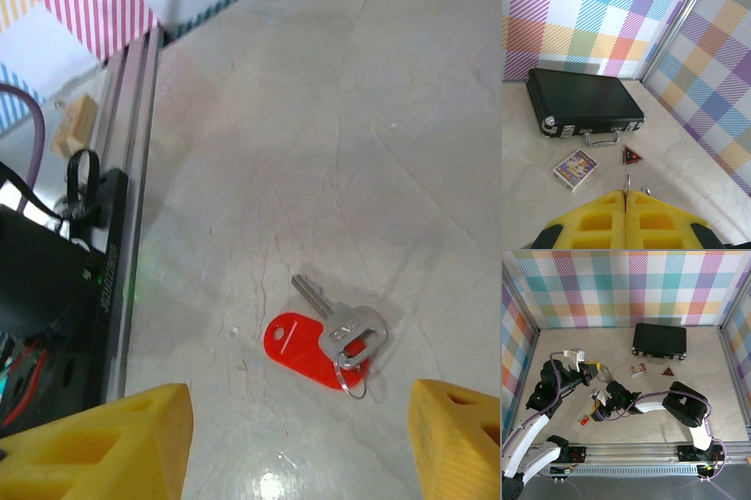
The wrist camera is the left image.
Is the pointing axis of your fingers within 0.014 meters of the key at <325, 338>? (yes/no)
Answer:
no
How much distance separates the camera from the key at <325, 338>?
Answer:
0.162 meters
